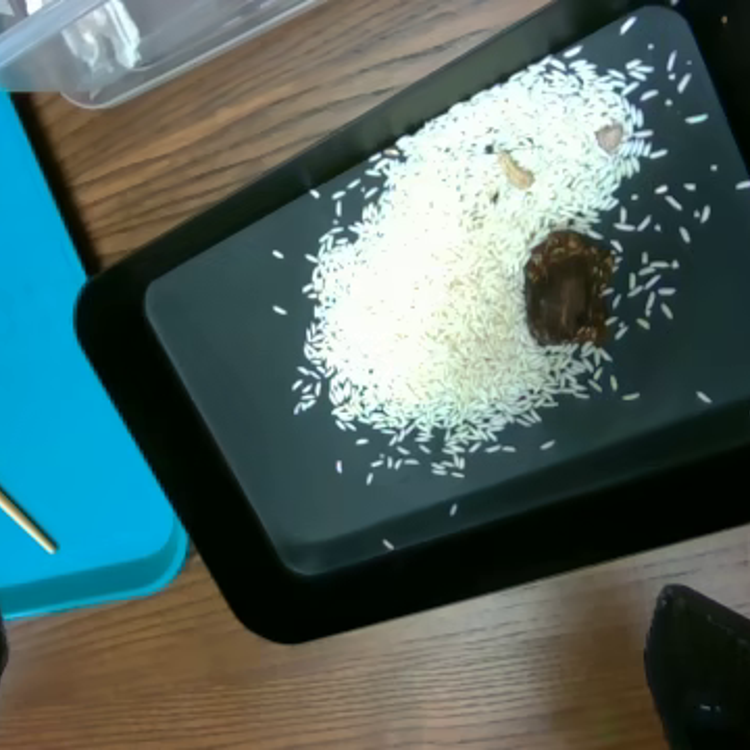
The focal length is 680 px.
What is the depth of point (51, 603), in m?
0.386
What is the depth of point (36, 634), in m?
0.415
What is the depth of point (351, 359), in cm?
29.8
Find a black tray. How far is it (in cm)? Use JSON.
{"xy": [667, 469], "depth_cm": 27.3}
